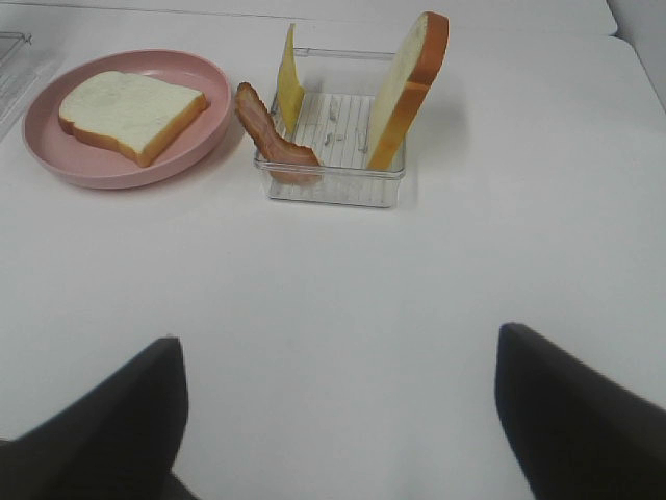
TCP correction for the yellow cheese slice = Left: 35 millimeters, up: 15 millimeters
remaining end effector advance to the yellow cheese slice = 446 millimeters
